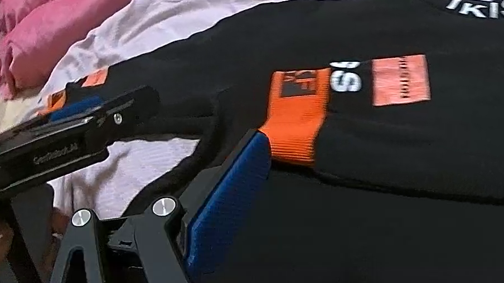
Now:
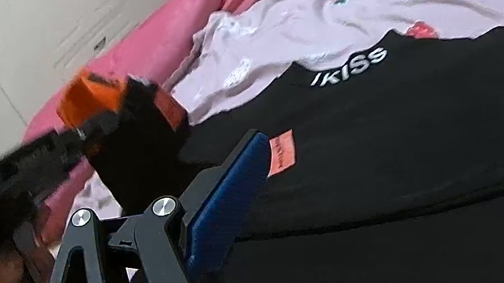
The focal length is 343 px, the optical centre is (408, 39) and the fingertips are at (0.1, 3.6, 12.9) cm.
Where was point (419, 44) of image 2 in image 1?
out of view
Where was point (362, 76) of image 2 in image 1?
out of view
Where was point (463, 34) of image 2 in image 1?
out of view
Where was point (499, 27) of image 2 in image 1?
out of view
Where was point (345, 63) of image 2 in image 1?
[495, 0]
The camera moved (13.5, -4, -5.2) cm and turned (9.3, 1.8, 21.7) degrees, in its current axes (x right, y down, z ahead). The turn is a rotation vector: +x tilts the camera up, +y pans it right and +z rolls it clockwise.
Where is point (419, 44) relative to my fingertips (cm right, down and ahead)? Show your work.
Same point in image 1: out of view, so can't triangulate
Estimated depth: about 37.3 cm
Right of the camera = (x - centre x) * depth / focal length = (419 - 408) * 37.3 / 343 = 1.2 cm
Down from the camera = (y - centre y) * depth / focal length = (44 - 39) * 37.3 / 343 = 0.5 cm
Offset = (right, down, depth) - fingertips = (1.2, 0.5, 37.3) - (0.1, 3.6, 12.9) = (1.1, -3.1, 24.4) cm
Between the fingers? no
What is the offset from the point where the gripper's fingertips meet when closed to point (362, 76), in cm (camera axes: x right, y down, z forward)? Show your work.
Same point in image 1: out of view, so can't triangulate
Estimated depth: about 36.7 cm
Right of the camera = (x - centre x) * depth / focal length = (362 - 408) * 36.7 / 343 = -4.9 cm
Down from the camera = (y - centre y) * depth / focal length = (76 - 39) * 36.7 / 343 = 4.0 cm
Offset = (right, down, depth) - fingertips = (-4.9, 4.0, 36.7) - (0.1, 3.6, 12.9) = (-5.0, 0.4, 23.8) cm
Between the fingers? no
